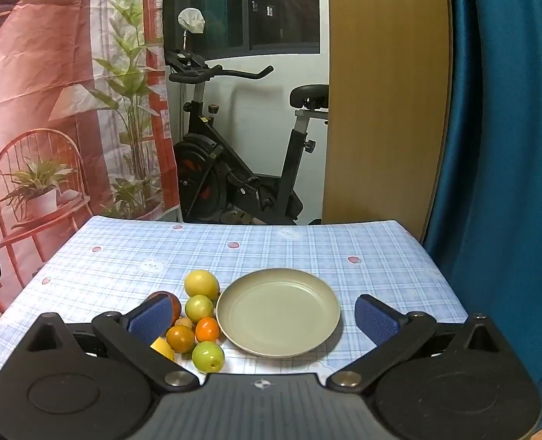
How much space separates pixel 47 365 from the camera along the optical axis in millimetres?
47

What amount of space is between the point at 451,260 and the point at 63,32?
148.5 cm

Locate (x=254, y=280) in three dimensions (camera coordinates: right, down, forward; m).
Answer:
(-0.030, 0.108, 0.505)

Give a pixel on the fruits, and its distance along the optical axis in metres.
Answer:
[201,325], 0.392 metres

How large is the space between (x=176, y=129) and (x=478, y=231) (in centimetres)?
162.6

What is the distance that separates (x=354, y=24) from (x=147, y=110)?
0.988 m

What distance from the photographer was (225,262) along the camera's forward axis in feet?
1.923

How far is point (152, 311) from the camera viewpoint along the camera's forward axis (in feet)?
0.336

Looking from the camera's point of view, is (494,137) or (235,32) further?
(235,32)

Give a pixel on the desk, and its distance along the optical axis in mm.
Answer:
(341, 250), 622 mm

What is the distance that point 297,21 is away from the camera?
4.139 feet

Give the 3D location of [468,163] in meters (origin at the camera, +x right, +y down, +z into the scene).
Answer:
(0.470, -0.137, 0.551)

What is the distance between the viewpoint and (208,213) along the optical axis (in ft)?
5.177

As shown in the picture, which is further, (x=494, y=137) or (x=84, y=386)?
(x=494, y=137)

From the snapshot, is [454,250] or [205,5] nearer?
[454,250]

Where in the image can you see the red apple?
[176,303]

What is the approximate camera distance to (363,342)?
15.61 inches

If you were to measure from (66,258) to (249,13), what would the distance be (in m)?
1.575

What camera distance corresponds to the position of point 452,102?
21.00 inches

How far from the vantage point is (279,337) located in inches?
16.10
